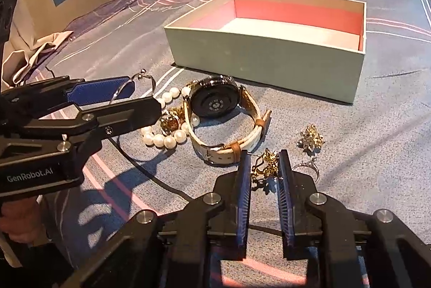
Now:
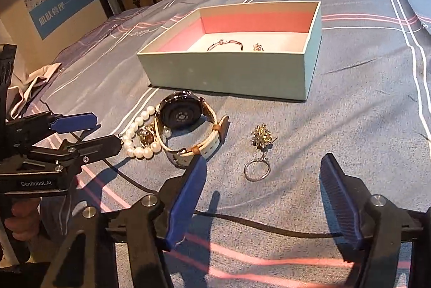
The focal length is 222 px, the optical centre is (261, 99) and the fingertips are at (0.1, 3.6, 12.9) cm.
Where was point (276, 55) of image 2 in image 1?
[330, 49]
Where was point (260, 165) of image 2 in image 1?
[307, 171]
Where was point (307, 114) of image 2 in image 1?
[356, 119]
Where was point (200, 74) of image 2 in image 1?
[237, 59]
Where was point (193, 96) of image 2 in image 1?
[232, 83]
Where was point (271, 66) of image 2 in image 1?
[323, 61]
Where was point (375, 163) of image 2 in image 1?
[424, 179]
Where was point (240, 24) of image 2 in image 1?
[276, 13]
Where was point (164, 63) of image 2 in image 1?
[195, 40]
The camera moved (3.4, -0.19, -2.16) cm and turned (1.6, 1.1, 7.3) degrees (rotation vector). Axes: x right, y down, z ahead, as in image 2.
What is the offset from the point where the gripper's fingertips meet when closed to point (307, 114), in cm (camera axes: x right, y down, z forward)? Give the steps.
In image 1: (356, 119)
Lens distortion: too large to triangulate
Depth ≈ 18.3 cm
Right of the camera = (x - centre x) · depth / focal length = (307 - 261) · 18.3 / 222 = 3.8 cm
Down from the camera = (y - centre y) · depth / focal length = (114 - 99) · 18.3 / 222 = 1.2 cm
From the fingertips = (right, down, depth) - fingertips = (3.8, 1.2, 18.3) - (0.1, 3.6, 12.9) = (3.7, -2.4, 5.4) cm
Between the fingers? no
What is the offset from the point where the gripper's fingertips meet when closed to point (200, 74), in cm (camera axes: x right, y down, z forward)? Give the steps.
In image 1: (237, 59)
Lens distortion: too large to triangulate
Depth ≈ 21.9 cm
Right of the camera ≈ -6.3 cm
Down from the camera ≈ -2.6 cm
From the fingertips = (right, down, depth) - fingertips = (-6.3, -2.6, 21.9) - (0.1, 3.6, 12.9) = (-6.4, -6.2, 9.0) cm
Between the fingers? no
